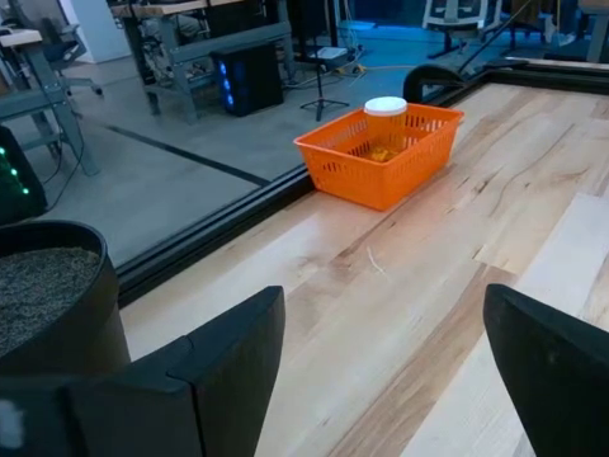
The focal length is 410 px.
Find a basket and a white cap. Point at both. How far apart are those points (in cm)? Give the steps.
Basket: at (371, 183), depth ≈ 37.3 cm
White cap: at (386, 107), depth ≈ 42.6 cm
Offset in the image plane ≈ 8.8 cm
Depth offset = 42.6 - 37.3 = 5.3 cm
Total distance = √(offset in the image plane² + depth offset²) = √(8.8² + 5.3²) = 10.3 cm
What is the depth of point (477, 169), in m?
0.446
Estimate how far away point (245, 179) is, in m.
2.298
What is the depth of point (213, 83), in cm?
338.2
